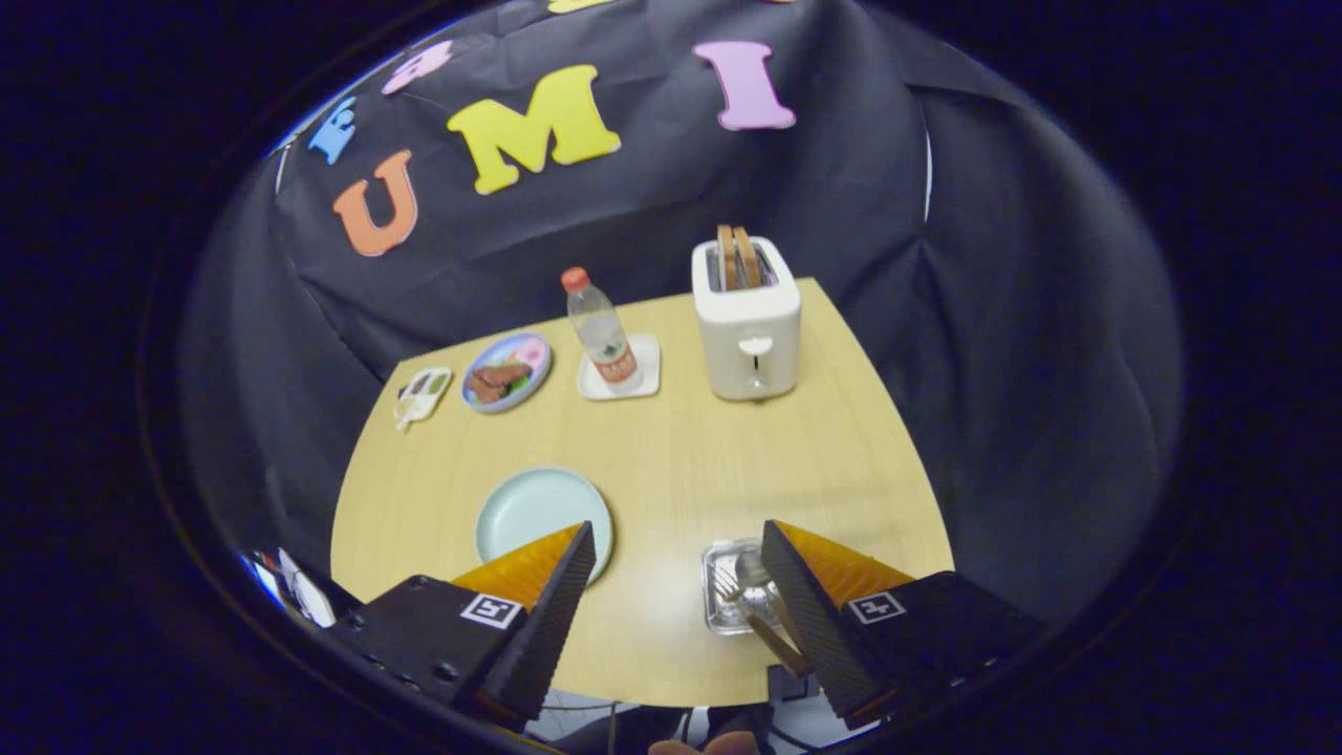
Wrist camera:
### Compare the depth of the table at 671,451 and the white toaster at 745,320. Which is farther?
The table.

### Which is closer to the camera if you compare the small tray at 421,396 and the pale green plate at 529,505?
The pale green plate.

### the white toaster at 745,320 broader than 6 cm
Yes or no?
Yes.

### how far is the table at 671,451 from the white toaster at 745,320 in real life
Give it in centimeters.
21.6 cm.

